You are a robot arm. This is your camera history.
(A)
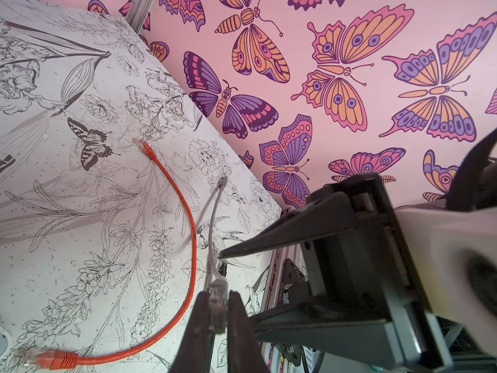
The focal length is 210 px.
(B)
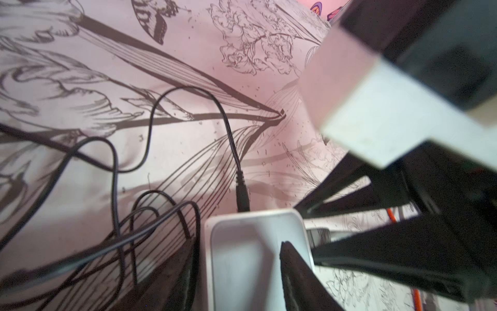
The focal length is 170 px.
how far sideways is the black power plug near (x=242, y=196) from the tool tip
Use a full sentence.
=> With respect to the gripper tips, the lateral displacement of the black power plug near (x=242, y=196) is 4 millimetres right.
